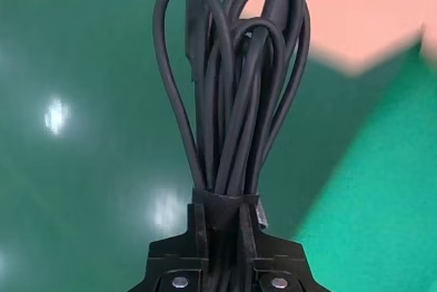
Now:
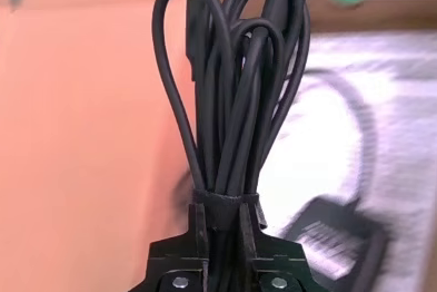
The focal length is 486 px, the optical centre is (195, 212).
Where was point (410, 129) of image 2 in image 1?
out of view
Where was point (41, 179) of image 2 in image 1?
out of view
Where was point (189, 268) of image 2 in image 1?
on the gripper
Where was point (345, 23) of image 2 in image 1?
out of view
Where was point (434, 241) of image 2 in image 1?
out of view
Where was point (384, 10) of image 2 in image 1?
out of view
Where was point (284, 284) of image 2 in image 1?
on the gripper
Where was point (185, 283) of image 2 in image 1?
on the gripper
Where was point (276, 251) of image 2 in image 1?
on the gripper
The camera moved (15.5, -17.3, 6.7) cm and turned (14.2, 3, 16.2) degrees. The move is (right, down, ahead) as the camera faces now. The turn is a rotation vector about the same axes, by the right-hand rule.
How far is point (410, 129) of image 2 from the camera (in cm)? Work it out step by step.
Same point in image 1: out of view, so can't triangulate
Depth ≈ 25.9 cm
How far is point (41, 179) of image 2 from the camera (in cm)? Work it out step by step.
Same point in image 1: out of view, so can't triangulate
Depth ≈ 36.2 cm
